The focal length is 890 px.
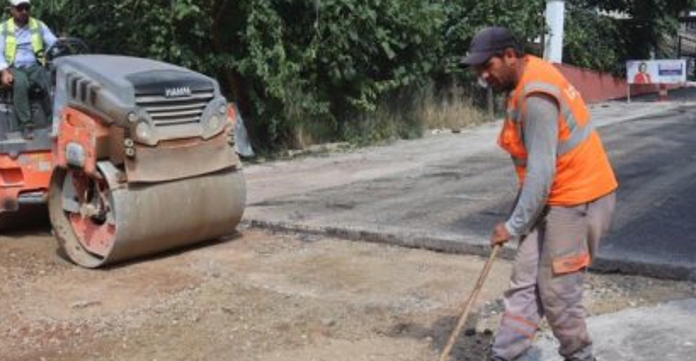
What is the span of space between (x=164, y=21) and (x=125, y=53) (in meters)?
0.76

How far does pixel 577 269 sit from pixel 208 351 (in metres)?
1.98

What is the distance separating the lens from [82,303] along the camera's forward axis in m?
5.59

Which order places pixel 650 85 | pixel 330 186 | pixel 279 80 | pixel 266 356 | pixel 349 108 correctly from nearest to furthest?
pixel 266 356 < pixel 330 186 < pixel 279 80 < pixel 349 108 < pixel 650 85

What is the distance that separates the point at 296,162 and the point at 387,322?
757 cm

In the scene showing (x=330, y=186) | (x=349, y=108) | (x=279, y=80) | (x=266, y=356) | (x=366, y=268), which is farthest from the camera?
(x=349, y=108)

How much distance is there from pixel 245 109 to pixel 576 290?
383 inches

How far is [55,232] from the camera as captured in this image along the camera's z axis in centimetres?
665

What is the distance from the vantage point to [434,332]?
498cm

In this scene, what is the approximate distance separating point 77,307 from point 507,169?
6.83 m

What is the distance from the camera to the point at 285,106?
12.9m

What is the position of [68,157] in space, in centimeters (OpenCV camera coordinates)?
(-203, -17, 635)

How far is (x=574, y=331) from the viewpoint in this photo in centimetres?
397

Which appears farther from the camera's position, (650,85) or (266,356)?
(650,85)

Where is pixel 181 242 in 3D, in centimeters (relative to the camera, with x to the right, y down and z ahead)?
(-126, 47, 666)

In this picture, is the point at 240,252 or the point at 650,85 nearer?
the point at 240,252

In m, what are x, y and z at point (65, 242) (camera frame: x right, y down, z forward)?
(-2.13, 0.47, 6.60)

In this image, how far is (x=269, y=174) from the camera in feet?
37.2

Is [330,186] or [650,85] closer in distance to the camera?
[330,186]

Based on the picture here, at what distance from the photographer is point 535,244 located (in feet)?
13.1

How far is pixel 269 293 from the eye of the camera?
572cm

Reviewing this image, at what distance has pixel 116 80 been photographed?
20.2ft

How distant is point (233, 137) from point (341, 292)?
1779 millimetres
